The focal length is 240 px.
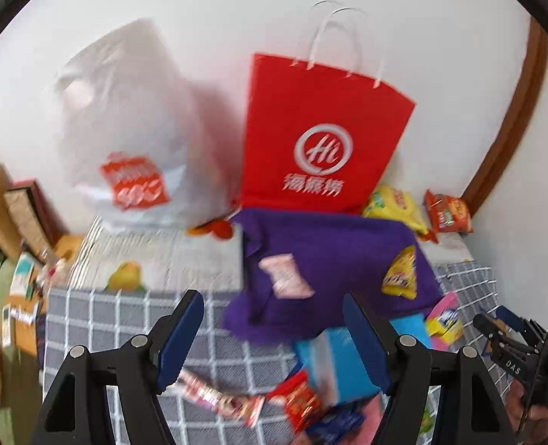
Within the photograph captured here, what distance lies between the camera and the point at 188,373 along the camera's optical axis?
8.05 inches

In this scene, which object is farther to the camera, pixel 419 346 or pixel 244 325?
pixel 244 325

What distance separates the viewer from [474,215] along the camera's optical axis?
55.2 centimetres

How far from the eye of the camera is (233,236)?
0.385 meters

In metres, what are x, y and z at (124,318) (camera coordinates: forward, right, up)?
(0.238, -0.192, -0.121)

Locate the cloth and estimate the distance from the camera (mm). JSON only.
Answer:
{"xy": [335, 269], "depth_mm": 362}

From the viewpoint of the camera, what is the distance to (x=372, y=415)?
0.166m

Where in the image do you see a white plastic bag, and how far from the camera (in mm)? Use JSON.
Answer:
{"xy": [125, 136], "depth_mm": 215}

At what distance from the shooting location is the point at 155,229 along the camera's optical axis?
0.350 m

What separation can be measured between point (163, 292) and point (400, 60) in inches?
21.23

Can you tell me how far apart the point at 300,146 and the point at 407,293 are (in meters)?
0.294

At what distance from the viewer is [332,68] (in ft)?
1.047

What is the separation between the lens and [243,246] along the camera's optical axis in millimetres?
332

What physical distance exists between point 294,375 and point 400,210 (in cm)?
39.6

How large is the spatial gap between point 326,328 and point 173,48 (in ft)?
1.532

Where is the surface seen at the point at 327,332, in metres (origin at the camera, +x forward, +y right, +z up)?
(0.232, 0.059, -0.120)

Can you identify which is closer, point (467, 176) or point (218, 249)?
point (218, 249)

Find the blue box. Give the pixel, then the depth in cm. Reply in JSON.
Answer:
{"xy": [338, 360], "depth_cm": 20.7}

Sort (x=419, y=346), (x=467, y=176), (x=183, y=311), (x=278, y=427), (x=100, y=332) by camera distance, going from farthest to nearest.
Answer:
(x=467, y=176) > (x=100, y=332) > (x=278, y=427) > (x=183, y=311) > (x=419, y=346)

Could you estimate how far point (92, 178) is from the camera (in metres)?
0.259
